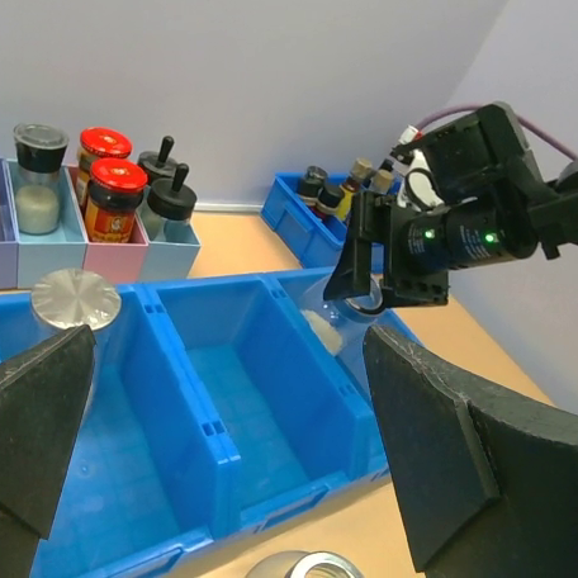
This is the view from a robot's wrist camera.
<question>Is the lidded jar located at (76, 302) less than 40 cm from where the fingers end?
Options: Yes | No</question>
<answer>Yes</answer>
